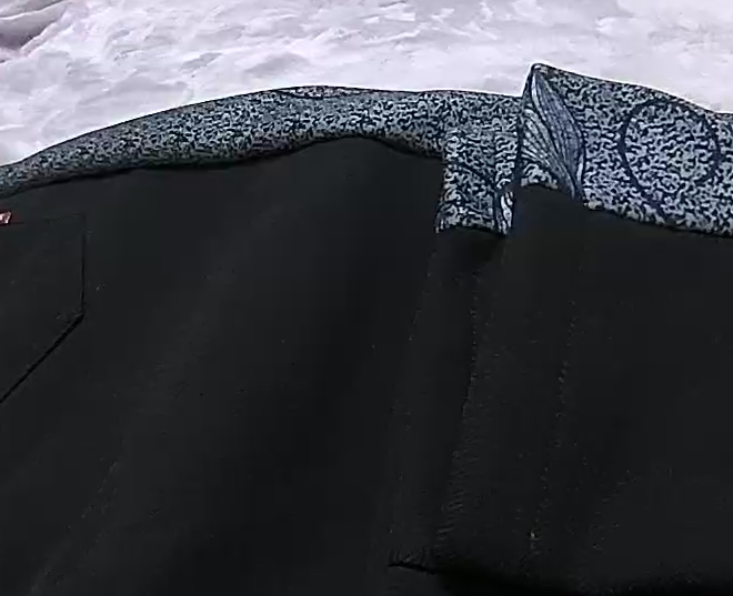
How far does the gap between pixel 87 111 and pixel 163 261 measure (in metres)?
0.208

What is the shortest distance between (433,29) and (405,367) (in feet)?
0.736

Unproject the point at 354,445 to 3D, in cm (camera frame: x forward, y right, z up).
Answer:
(14.9, -0.3, -3.2)

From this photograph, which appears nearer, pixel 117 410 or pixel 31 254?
pixel 117 410

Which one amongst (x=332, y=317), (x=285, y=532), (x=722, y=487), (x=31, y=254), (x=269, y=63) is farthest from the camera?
(x=269, y=63)

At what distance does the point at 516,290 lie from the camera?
144 millimetres

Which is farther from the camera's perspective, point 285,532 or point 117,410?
point 117,410

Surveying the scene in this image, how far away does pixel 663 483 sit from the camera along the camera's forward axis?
111 millimetres

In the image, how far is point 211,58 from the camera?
0.370 m

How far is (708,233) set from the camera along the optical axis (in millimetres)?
146

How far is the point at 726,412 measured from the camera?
0.116 metres

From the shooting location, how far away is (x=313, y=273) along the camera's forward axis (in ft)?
0.583

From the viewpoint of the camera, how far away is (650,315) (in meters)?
0.135

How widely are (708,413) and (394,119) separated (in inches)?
5.51

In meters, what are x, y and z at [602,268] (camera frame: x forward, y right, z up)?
(0.146, 0.052, 0.008)

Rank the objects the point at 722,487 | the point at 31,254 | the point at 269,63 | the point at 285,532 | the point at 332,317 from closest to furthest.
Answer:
1. the point at 722,487
2. the point at 285,532
3. the point at 332,317
4. the point at 31,254
5. the point at 269,63

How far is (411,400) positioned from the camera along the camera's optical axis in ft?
0.484

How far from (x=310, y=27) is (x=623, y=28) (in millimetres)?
167

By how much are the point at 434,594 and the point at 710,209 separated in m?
0.109

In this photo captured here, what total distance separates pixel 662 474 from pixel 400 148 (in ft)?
0.444

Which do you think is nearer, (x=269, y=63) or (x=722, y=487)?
(x=722, y=487)

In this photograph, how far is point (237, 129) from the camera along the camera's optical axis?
0.243m

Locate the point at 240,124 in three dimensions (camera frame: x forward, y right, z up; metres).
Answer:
(0.244, -0.046, 0.065)
